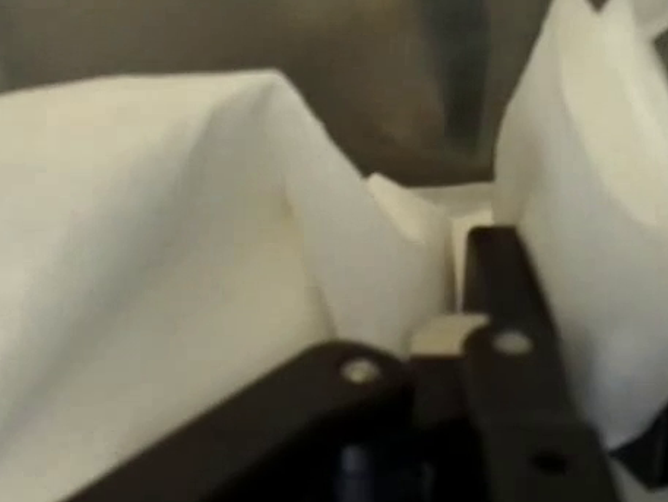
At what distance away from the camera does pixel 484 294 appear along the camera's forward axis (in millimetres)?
148

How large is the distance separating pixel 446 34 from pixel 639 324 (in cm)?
6.4

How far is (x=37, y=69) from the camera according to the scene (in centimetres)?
18.1

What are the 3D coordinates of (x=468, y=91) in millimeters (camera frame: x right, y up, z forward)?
(23, 27, 181)

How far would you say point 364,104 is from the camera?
18.4 cm

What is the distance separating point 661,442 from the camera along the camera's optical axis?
0.379 ft

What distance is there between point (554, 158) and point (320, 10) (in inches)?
1.96

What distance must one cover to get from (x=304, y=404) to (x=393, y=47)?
0.08m

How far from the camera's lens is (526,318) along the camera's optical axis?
5.39 inches

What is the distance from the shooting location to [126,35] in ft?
0.58

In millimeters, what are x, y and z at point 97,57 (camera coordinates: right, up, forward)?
(-40, 33, 180)

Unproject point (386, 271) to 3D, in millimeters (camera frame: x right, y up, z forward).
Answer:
(7, -3, 151)

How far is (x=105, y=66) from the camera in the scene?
0.594 ft

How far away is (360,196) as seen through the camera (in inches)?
5.91

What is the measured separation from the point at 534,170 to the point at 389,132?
4.2cm

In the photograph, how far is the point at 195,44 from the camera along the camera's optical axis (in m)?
0.18
